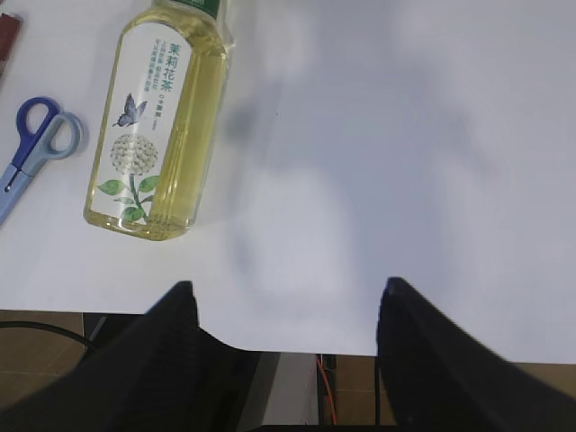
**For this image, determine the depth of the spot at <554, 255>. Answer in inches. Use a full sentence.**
The estimated depth of the spot at <554, 255> from the camera is 11.9 inches.

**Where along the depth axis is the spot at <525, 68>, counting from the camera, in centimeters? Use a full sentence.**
Relative to the camera, the spot at <525, 68> sits at a depth of 29.7 centimeters.

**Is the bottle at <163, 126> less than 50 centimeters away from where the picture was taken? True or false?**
true

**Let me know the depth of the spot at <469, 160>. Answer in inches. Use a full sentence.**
The distance from the camera to the spot at <469, 160> is 12.0 inches.

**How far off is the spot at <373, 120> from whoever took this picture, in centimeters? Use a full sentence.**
The range from the camera to the spot at <373, 120> is 30.9 centimeters.

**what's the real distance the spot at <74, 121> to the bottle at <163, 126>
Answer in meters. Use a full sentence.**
The estimated distance from the bottle at <163, 126> to the spot at <74, 121> is 0.105 meters.

